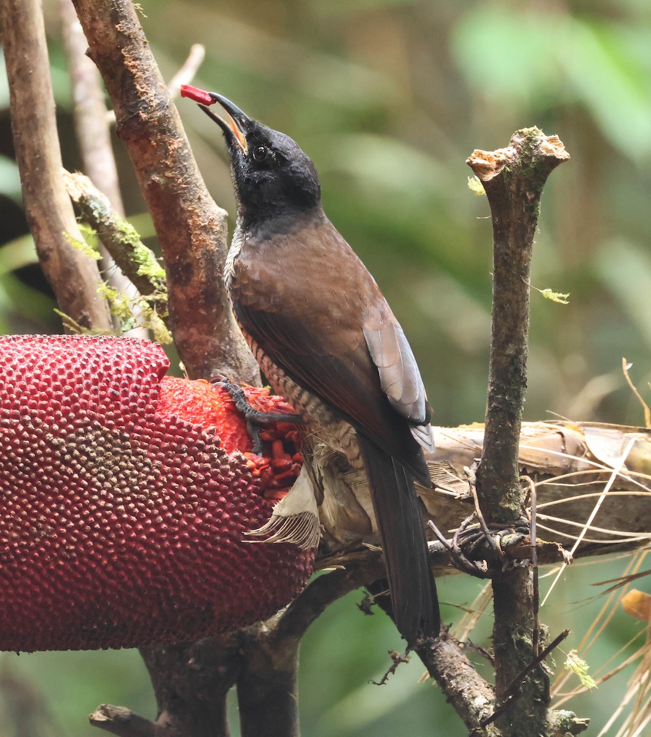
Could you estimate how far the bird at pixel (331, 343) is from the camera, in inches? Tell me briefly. Maybe 21.6 in.
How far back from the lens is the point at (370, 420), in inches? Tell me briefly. 20.9 in from the camera.
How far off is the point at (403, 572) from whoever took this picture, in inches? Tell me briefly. That's 20.4 in.
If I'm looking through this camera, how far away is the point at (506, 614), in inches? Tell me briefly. About 20.1 in.
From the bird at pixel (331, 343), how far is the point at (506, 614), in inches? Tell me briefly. Somewhere around 5.2 in.
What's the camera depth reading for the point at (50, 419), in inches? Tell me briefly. The depth is 19.6 in.
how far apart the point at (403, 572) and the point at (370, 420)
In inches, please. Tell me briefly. Somewhere around 2.5 in.
